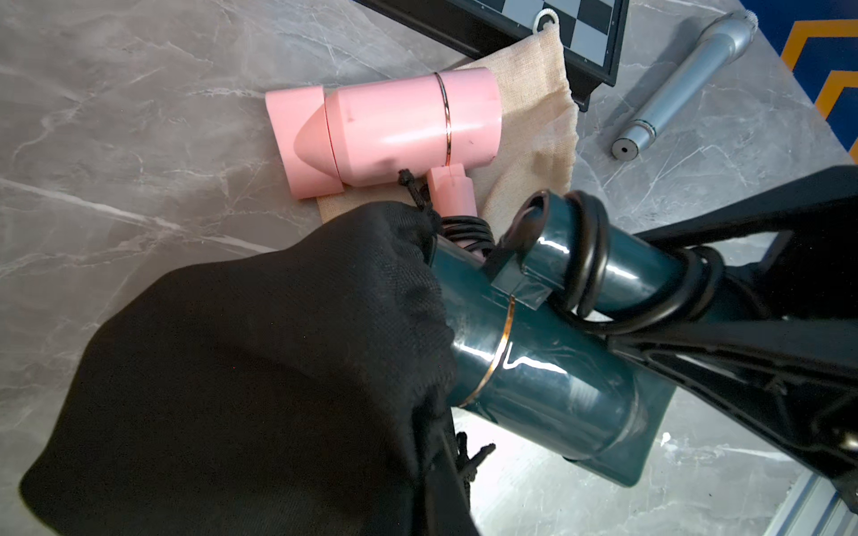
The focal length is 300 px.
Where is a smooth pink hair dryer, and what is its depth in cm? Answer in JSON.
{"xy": [424, 123], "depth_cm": 20.0}
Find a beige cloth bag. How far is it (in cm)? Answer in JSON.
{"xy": [534, 161], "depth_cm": 23.8}
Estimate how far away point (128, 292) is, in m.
0.209
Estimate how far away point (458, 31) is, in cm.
28.6
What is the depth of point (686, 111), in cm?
35.1
